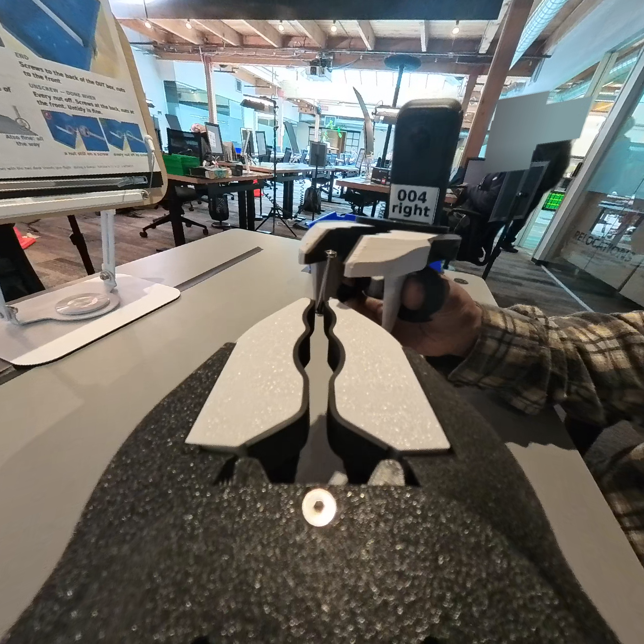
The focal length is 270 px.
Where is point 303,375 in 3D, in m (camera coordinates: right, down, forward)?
(-0.006, 0.017, 0.084)

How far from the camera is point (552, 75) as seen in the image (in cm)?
459.4

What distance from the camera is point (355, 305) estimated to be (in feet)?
0.665

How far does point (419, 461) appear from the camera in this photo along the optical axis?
0.062 meters

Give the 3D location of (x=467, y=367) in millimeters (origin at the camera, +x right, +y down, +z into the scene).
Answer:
(137, 43, 255)

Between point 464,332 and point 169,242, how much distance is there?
3238 mm

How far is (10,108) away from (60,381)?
0.899ft

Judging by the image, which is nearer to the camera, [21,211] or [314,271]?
[314,271]

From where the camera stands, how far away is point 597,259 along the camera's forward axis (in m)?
2.815

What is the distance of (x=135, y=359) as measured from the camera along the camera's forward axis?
32.7 cm

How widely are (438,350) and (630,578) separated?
20.2cm

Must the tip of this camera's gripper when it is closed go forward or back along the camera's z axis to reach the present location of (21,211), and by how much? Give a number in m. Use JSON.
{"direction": "forward", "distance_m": 0.125}

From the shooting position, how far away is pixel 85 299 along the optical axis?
40.4 cm

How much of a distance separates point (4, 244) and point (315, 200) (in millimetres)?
4469

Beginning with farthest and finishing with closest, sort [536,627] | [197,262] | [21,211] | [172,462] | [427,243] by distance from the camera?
1. [197,262]
2. [21,211]
3. [427,243]
4. [172,462]
5. [536,627]

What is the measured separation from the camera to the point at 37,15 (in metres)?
0.277

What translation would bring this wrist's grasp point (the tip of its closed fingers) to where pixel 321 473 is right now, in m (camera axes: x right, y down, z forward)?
(0.000, 0.141, 0.090)

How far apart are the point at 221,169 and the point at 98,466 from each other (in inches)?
100.71

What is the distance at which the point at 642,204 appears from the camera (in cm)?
245.8

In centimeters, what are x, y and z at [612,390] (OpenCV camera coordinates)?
(29.3, 6.9, 27.2)

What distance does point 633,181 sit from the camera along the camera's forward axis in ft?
8.488

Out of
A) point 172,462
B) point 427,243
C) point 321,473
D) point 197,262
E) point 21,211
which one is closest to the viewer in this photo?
point 172,462

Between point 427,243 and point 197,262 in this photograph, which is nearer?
point 427,243

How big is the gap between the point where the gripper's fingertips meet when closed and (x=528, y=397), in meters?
0.272

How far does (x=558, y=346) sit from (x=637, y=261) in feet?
10.956

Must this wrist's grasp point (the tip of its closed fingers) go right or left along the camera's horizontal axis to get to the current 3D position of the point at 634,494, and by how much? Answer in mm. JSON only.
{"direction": "right", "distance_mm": 293}

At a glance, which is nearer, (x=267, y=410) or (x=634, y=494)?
(x=267, y=410)
